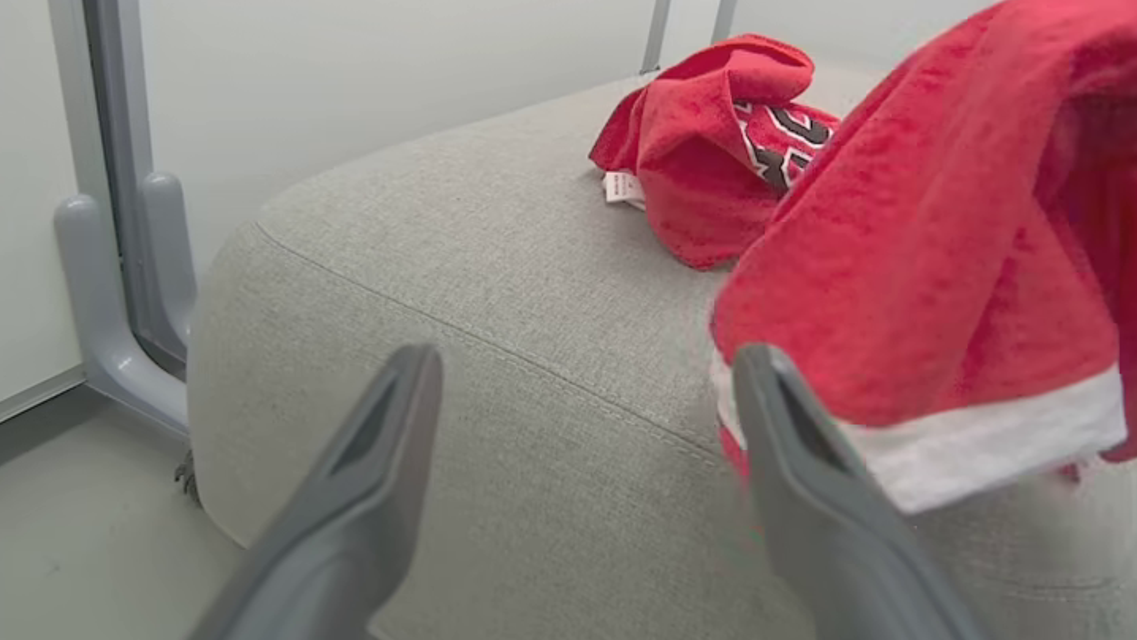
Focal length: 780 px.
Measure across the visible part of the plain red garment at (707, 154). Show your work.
Physical span ≈ 12.3 cm
Endpoints: (644, 208), (811, 65)
Span in the image = √((811 - 644)² + (208 - 65)²) = 220 px
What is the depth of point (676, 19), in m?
1.468
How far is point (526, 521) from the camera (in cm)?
37.3
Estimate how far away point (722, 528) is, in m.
0.333
